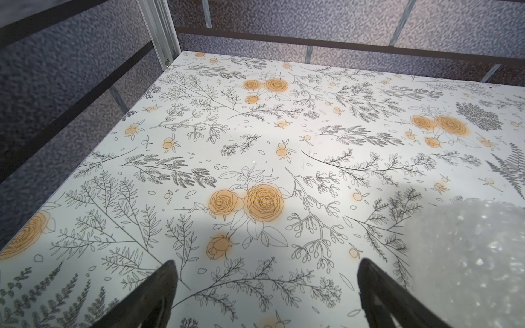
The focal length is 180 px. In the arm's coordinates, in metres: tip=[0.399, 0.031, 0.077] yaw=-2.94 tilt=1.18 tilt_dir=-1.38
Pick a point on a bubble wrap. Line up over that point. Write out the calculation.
Bubble wrap: at (465, 237)
Going straight down, the gripper lands at: (263, 288)
Offset right in the image ~ 0.120 m
Offset up in the image ~ 0.015 m
Image right, in the arm's axes = (cos(yaw), sin(yaw)) = (cos(-2.94), sin(-2.94)) = (-0.980, -0.200)
Image up, in the arm's axes = (-sin(yaw), cos(yaw)) = (0.200, -0.980)
Move = offset right * image right + offset up * image up = 0.120 * (-0.980, -0.200) + 0.015 * (0.200, -0.980) = (-0.115, -0.039) m
Goal = tip + move = (0.399, 0.031) + (-0.115, -0.039) = (0.284, -0.008) m
Distance to move = sqrt((-0.115)**2 + (-0.039)**2) = 0.121 m
Lined up before the move (within 0.02 m)? 0.121 >= 0.02, so no
